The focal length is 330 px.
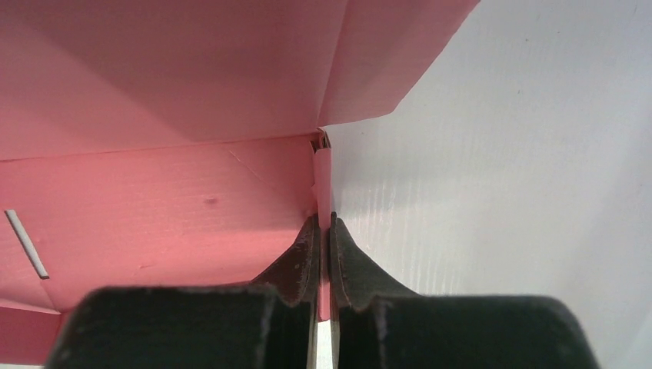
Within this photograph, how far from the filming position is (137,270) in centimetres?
14.8

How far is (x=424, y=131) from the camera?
14.6cm

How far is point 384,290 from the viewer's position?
76 millimetres

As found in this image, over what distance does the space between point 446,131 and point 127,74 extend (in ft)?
0.40

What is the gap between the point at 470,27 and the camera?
12.9 centimetres

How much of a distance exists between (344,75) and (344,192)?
5.8cm

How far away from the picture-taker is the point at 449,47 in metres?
0.13

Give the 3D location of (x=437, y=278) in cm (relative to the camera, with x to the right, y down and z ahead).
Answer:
(6.1, 5.3, 18.6)

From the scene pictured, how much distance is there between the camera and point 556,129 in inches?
6.15

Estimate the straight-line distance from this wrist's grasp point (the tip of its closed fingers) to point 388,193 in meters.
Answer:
0.03

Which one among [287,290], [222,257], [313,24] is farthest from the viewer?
[222,257]

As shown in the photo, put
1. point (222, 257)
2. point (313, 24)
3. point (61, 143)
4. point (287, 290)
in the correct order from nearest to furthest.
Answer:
point (287, 290), point (313, 24), point (61, 143), point (222, 257)

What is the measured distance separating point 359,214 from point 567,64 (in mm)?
113

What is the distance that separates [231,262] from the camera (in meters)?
0.15

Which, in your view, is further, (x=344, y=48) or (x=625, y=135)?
(x=625, y=135)

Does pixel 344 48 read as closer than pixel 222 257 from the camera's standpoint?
Yes

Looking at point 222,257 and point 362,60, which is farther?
point 222,257

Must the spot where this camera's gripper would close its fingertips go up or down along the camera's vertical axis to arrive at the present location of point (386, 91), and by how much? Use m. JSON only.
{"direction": "up", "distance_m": 0.052}

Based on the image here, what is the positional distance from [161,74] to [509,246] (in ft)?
0.61

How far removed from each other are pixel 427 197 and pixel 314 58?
0.09 m

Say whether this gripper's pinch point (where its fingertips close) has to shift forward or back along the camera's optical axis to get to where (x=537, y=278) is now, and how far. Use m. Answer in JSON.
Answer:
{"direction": "forward", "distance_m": 0.052}

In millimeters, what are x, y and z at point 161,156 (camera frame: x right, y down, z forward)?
(-65, -11, 128)

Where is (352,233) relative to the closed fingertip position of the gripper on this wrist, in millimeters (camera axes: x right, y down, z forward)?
(13, 7, 13)

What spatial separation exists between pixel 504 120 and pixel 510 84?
0.63 inches

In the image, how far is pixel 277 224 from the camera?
149 mm

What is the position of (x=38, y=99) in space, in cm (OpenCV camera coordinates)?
(-8.9, -2.6, 10.0)

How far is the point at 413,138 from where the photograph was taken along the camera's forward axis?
0.15 meters
